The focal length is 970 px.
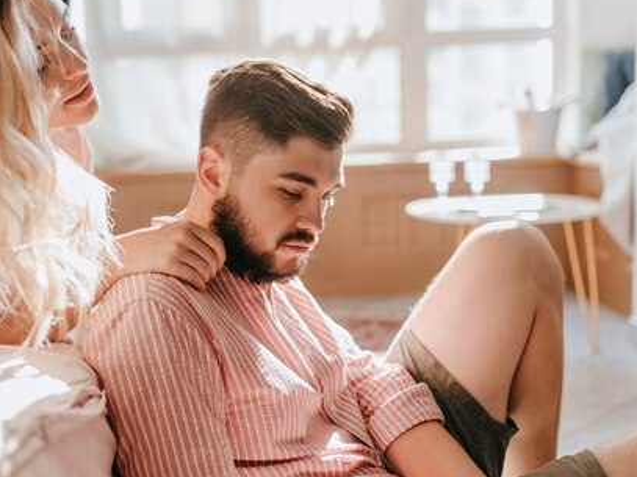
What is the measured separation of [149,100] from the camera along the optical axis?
434 centimetres

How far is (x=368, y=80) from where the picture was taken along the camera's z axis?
4476mm

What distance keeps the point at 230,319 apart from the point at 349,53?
10.8ft

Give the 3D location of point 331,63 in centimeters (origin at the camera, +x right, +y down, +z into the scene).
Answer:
(6, -78, 432)

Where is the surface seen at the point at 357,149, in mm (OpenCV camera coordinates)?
(182, -416, 4540)

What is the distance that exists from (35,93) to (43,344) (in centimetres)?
28

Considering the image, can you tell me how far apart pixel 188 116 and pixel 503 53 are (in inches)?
58.7

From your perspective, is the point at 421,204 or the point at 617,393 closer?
the point at 617,393

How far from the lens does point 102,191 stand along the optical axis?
1.31 m

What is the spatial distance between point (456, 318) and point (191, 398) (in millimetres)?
559

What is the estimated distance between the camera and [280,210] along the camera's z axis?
126 cm

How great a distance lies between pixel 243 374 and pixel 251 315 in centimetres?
15

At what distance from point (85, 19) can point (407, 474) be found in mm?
3533

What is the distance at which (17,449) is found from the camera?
0.72 metres

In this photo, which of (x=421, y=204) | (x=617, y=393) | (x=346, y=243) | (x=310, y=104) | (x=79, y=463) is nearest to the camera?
(x=79, y=463)

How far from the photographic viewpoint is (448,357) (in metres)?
1.42

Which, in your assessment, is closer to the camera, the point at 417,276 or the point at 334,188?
the point at 334,188

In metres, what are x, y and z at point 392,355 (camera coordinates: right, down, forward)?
(0.12, 0.18, 1.52)

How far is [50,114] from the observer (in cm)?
124

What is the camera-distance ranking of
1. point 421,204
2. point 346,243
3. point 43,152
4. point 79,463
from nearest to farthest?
1. point 79,463
2. point 43,152
3. point 421,204
4. point 346,243

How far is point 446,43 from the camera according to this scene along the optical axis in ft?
14.7

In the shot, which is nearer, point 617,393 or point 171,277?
point 171,277

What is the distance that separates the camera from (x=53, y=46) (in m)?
1.17
